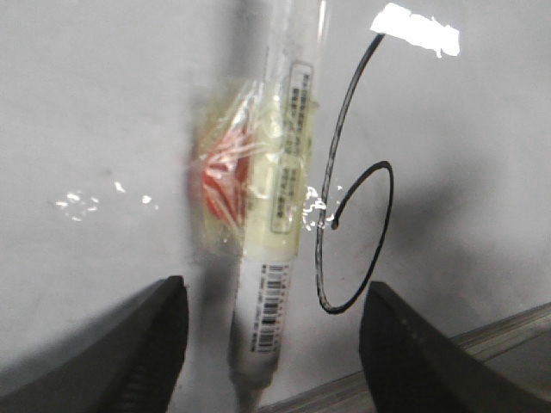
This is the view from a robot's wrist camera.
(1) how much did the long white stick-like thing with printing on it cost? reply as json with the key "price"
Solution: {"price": "can't tell from the photo"}
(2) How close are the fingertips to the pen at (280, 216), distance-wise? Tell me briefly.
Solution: Roughly 1.0 in.
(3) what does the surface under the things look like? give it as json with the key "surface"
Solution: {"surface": "plain, smooth and greyish"}
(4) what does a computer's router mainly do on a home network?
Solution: passes data between devices and the internet
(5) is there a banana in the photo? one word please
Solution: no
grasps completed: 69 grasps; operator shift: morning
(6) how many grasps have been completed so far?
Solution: 69 grasps
